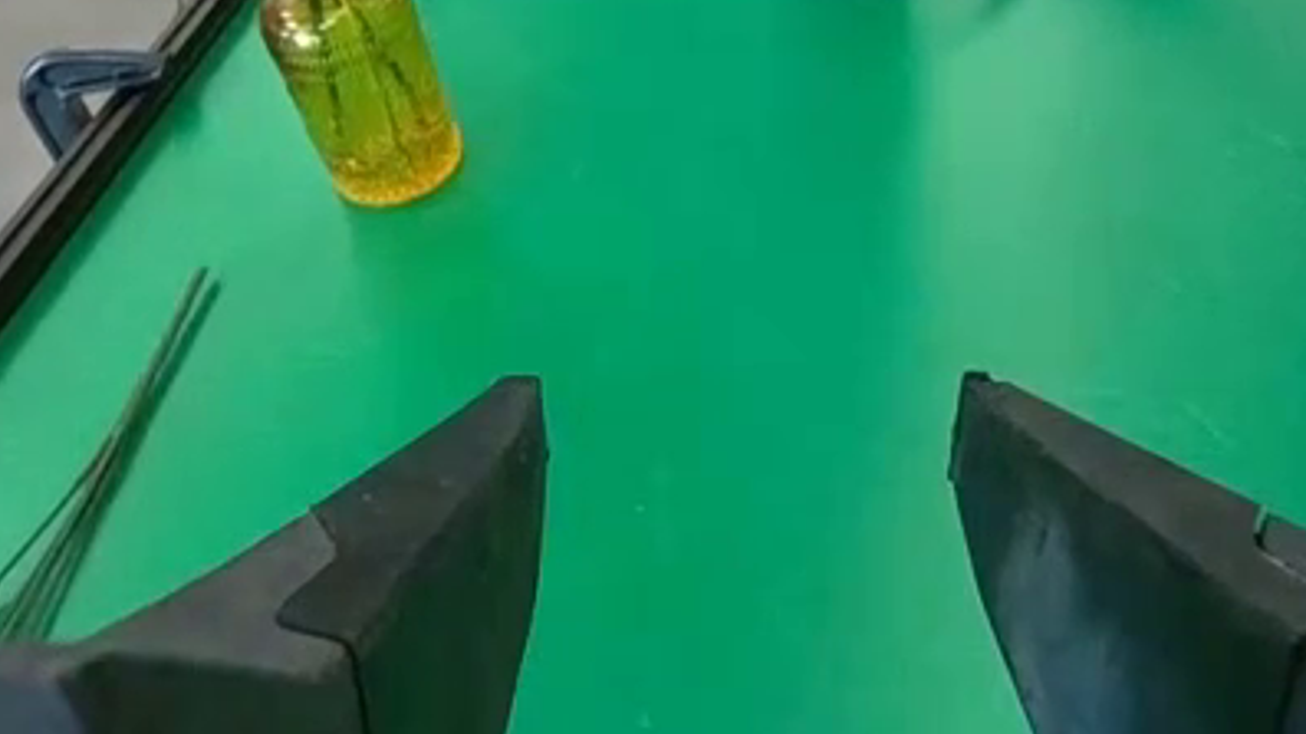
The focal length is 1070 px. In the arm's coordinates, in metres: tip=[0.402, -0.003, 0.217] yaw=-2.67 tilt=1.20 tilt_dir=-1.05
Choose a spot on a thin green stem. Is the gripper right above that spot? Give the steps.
Thin green stem: at (90, 508)
Going straight down, the gripper lands: below the image
Gap right in the image ≈ -0.247 m
Gap up in the image ≈ 0.153 m
Image right, in the arm's axes = (cos(yaw), sin(yaw)) = (cos(-2.67), sin(-2.67)) = (-0.891, -0.454)
Image up, in the arm's axes = (-sin(yaw), cos(yaw)) = (0.454, -0.891)
Move = gap right × image right + gap up × image up = -0.247 × (-0.891, -0.454) + 0.153 × (0.454, -0.891) = (0.290, -0.024) m
Goal = tip + move = (0.402, -0.003) + (0.290, -0.024) = (0.692, -0.027) m
Length of the move = √(0.290² + (-0.024)²) = 0.291 m
Lined up (within 0.02 m)? 0.291 ≥ 0.02, so no
